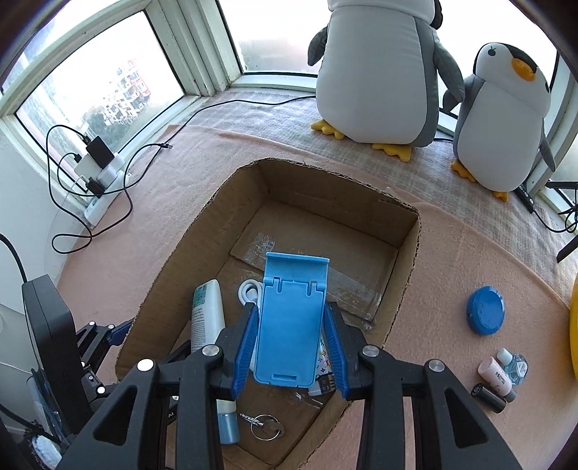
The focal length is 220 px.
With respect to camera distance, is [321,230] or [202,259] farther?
[321,230]

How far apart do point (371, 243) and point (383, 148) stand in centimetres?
15.1

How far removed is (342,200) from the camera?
0.640ft

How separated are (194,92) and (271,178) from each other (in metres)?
0.456

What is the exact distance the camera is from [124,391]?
48 millimetres

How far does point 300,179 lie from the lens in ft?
0.661

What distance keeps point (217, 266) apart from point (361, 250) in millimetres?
144

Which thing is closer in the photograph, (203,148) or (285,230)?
(285,230)

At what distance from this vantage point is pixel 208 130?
35.9cm

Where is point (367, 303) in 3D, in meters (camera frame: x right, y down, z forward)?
(0.067, 0.045, 0.182)

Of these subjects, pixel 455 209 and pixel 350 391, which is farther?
pixel 455 209

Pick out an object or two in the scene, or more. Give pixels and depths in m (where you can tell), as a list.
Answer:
- key ring (266, 427)
- blue cap (228, 427): 0.127 m
- light blue plastic phone stand (292, 322): 0.118 m
- open cardboard box (405, 260)
- round blue lid (486, 310)

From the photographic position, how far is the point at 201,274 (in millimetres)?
205

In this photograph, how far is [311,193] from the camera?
21.2 centimetres

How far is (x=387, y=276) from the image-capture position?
188 millimetres

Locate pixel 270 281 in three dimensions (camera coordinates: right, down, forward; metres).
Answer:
(-0.011, 0.017, 0.123)

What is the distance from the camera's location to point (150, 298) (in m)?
0.162

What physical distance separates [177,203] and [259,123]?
19.4 centimetres
